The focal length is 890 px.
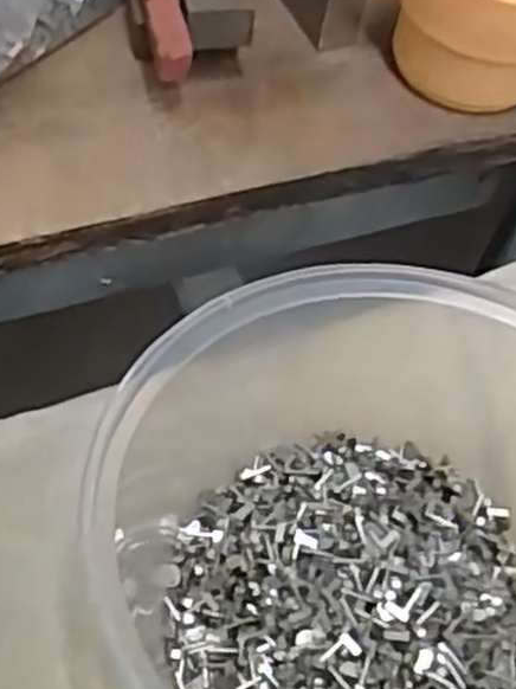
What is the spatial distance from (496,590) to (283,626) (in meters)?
0.06

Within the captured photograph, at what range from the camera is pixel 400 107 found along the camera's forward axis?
342mm

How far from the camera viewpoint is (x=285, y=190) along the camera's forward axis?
31.5cm

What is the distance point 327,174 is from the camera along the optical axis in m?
0.32

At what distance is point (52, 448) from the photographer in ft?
0.90

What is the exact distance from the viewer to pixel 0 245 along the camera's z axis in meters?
0.28

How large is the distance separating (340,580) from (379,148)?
16.3cm

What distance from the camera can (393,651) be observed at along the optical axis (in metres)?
0.22

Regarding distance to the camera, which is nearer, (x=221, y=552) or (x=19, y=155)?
(x=221, y=552)

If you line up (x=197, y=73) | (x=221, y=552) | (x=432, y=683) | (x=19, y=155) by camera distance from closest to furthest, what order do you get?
(x=432, y=683) → (x=221, y=552) → (x=19, y=155) → (x=197, y=73)

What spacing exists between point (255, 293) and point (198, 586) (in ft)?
0.27

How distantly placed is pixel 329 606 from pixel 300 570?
0.01 metres

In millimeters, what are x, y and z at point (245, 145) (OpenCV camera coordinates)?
(-5, -70, 323)

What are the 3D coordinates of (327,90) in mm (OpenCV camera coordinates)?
(25, -94, 344)

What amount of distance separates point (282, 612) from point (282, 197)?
0.15m

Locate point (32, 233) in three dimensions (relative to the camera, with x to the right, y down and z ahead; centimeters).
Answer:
(-7.3, -3.6, 28.5)

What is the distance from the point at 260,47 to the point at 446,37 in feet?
0.24

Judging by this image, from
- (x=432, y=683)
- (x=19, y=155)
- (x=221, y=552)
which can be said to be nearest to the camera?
(x=432, y=683)

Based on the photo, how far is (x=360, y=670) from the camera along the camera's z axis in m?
0.22

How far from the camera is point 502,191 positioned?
0.39 meters

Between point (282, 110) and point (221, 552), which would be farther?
point (282, 110)

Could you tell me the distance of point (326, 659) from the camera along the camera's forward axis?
22.0 centimetres

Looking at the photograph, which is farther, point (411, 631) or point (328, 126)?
point (328, 126)
